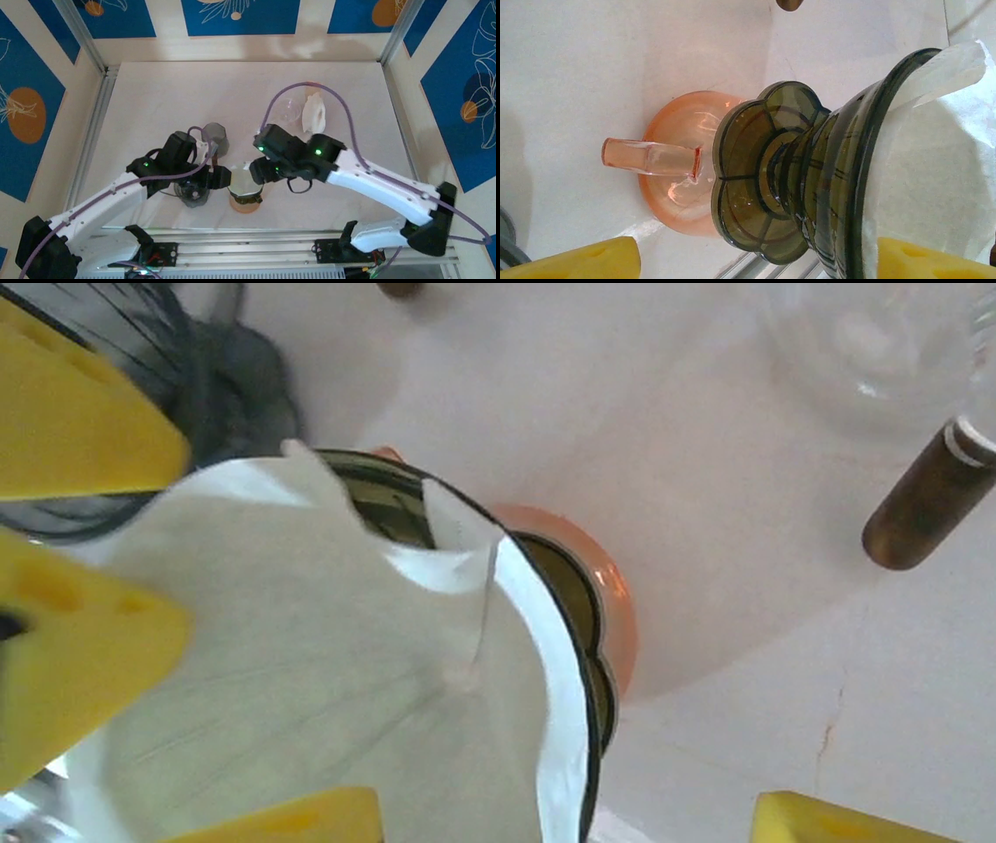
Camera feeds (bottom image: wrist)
### Is the gripper to the left of the white paper coffee filter located at [331, 700] in the image? Reply YES or NO.
NO.

### Along the tool's pointing axis, how far past the tip is the white paper coffee filter located at [331, 700], in millimeters?
~63 millimeters.

